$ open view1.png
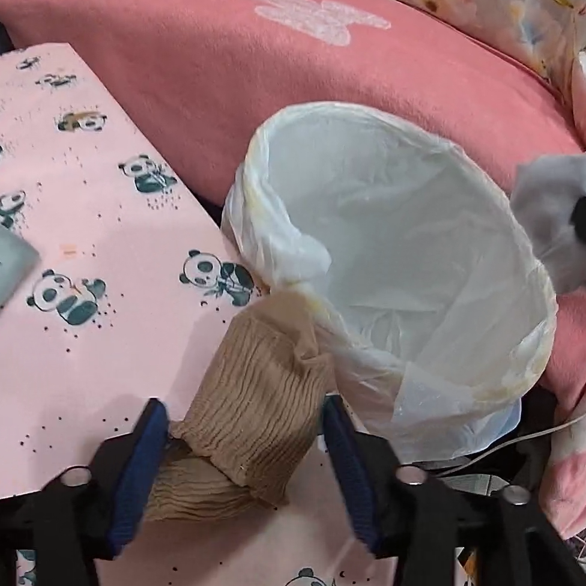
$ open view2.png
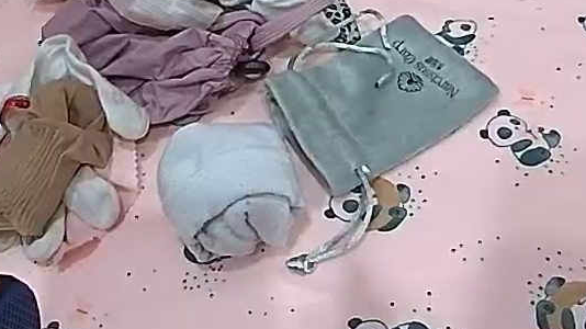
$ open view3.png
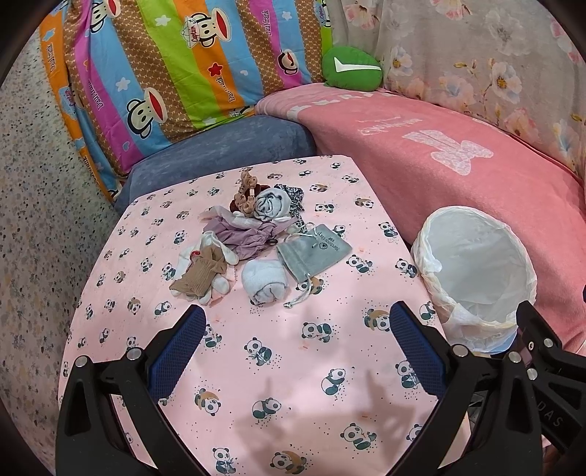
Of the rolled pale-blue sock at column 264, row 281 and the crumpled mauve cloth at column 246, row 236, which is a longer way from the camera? The crumpled mauve cloth
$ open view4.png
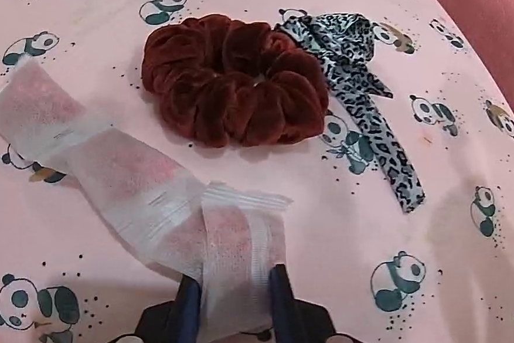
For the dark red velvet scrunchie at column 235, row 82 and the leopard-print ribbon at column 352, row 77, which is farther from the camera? The leopard-print ribbon
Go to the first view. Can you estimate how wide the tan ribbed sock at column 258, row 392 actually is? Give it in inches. About 1.7 inches
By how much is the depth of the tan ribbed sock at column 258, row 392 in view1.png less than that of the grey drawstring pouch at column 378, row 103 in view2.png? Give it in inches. 7.8 inches
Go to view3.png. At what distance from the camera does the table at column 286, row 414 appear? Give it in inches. About 7.2 inches
